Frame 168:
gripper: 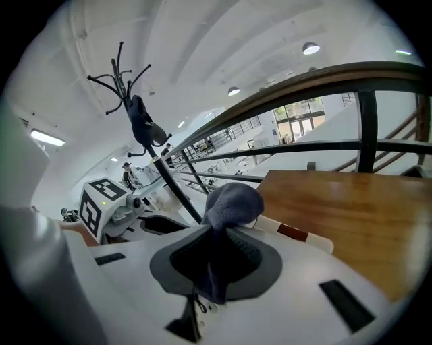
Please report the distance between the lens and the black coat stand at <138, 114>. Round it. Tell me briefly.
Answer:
37 cm, roughly.
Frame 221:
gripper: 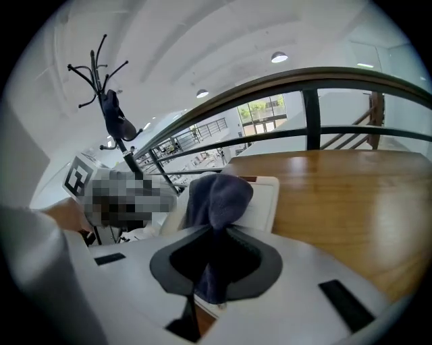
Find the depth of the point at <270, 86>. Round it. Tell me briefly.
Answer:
About 26 cm from the camera.
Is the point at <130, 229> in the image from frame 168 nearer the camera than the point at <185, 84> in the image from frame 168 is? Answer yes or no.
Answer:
yes
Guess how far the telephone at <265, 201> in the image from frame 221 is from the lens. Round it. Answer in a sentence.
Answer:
That's 13 cm.
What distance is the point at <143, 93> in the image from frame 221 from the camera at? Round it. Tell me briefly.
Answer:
306 cm, roughly.
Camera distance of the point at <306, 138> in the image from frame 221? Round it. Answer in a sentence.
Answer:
That's 33 cm.
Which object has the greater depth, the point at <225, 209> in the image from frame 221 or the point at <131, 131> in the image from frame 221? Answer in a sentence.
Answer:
The more distant is the point at <131, 131> in the image from frame 221.
